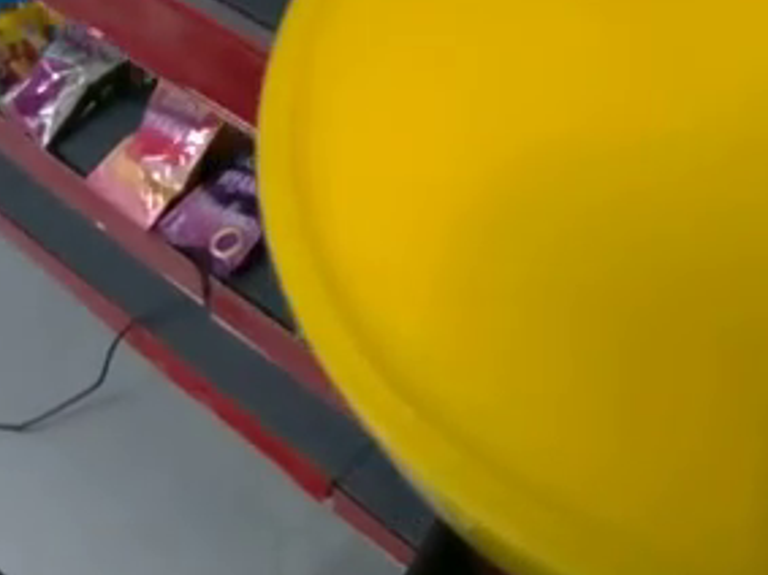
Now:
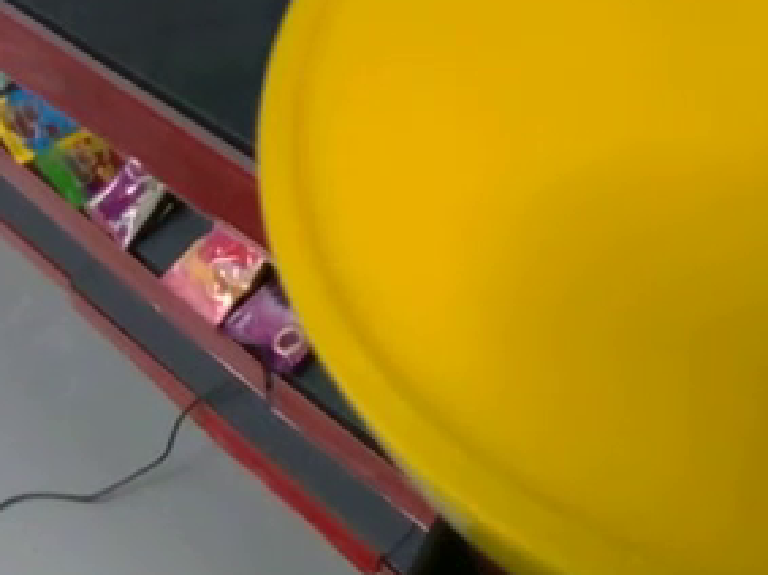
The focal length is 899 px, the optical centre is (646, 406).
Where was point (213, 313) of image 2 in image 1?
[143, 215]
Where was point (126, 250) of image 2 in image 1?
[46, 151]
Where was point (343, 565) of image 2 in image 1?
[293, 491]
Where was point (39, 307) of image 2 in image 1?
out of view
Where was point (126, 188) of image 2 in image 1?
[42, 84]
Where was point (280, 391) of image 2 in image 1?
[220, 297]
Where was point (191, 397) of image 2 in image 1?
[125, 319]
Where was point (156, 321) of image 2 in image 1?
[85, 240]
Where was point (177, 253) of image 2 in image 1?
[103, 152]
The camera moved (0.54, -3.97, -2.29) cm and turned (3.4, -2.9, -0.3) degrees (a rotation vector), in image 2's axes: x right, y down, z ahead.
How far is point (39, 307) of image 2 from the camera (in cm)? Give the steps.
Match in image 1: out of view, so can't triangulate
Depth by eye ≈ 153.7 cm
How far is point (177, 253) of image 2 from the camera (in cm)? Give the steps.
Match in image 1: (103, 152)
Lens distortion: small
With the camera's turn undone = (103, 152) rotated by (-3.4, 2.9, 0.3) degrees = (172, 212)
Disparity in y = 212 − 253 = -41 px
Pixels from centre = 212 − 406 = -194 px
Depth = (focal length × move down − pixels from centre × move ahead) / disparity = (899 × (-3.97) − (-194) × (-2.29)) / (-41) = (-3569.03 − 444.26) / (-41) = -4013.29 / (-41) = 97.9 cm
